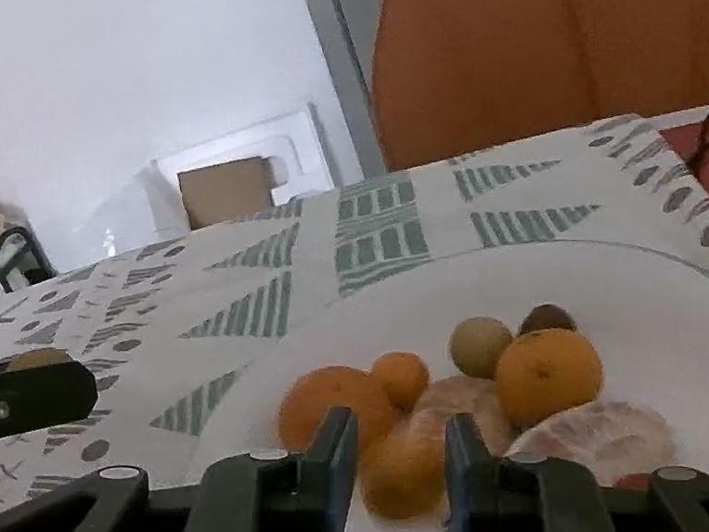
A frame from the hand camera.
Between the claim that the small orange at column 402, row 373 is further left than the orange fruit at column 551, row 373 and the claim that the orange fruit at column 551, row 373 is further left than the small orange at column 402, row 373, which is mistaken, the second claim or the first claim? Format: JSON
Answer:
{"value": "the second claim"}
Coming at the orange fruit at column 551, row 373 from the side opposite the small orange at column 402, row 373: is that the left or right in the camera image? Format: JSON
Answer:
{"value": "right"}
